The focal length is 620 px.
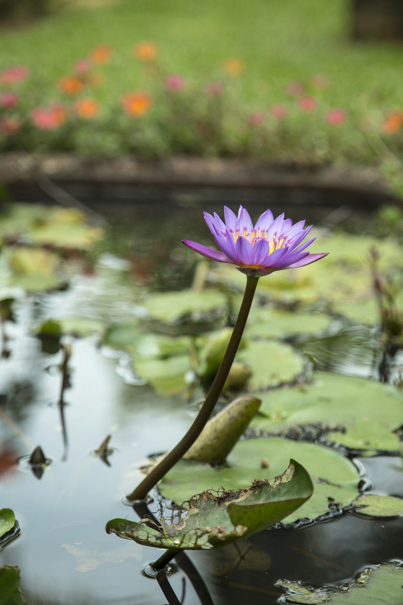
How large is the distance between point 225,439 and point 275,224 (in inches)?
17.2

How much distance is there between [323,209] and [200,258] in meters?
0.95

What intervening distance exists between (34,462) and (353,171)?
2537mm

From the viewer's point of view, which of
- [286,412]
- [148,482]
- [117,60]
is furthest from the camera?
[117,60]

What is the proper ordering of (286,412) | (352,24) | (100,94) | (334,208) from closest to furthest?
(286,412), (334,208), (100,94), (352,24)

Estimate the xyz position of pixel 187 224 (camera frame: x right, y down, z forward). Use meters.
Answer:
(-0.06, -0.37, 2.93)

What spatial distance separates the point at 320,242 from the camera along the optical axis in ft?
8.34

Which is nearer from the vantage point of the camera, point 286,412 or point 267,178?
point 286,412

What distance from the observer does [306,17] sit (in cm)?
1056

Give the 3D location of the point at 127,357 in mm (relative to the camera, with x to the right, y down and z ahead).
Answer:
(-199, 148, 1656)

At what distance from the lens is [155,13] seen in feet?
35.6

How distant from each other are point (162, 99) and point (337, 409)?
281cm

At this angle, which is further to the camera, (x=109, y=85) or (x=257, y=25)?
(x=257, y=25)

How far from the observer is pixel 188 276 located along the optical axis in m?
2.32

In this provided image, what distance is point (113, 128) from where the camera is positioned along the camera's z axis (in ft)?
11.9

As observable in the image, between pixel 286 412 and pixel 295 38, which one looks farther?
pixel 295 38

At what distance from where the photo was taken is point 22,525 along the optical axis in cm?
103

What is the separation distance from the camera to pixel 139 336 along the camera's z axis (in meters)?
1.72

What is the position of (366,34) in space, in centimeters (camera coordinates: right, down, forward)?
(229, -373, 862)

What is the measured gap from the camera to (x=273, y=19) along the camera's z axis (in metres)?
10.4

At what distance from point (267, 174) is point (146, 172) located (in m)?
0.65

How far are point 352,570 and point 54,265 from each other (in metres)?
1.71

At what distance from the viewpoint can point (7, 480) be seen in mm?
1142
